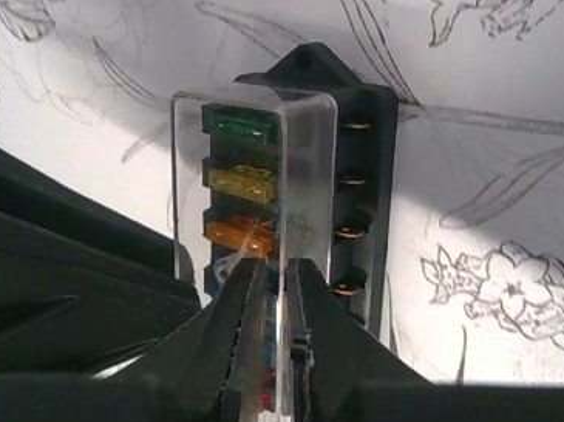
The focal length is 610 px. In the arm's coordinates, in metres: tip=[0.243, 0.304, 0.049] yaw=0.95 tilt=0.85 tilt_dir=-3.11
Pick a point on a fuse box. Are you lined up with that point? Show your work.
Fuse box: at (283, 150)
Where the gripper would land, going straight down: (280, 263)
Offset right in the image ≈ 0.002 m
Offset up in the image ≈ 0.030 m
Image right, in the arm's axes = (cos(yaw), sin(yaw)) = (cos(0.95), sin(0.95)) = (0.582, 0.813)
Image up, in the arm's axes = (-sin(yaw), cos(yaw)) = (-0.813, 0.582)
Move = offset right × image right + offset up × image up = 0.002 × (0.582, 0.813) + 0.030 × (-0.813, 0.582) = (-0.023, 0.019) m
Target = tip + move = (0.243, 0.304) + (-0.023, 0.019) = (0.220, 0.323) m
Length of the move = √((-0.023)² + 0.019²) = 0.030 m
Lined up (within 0.02 m)? 0.030 ≥ 0.02, so no
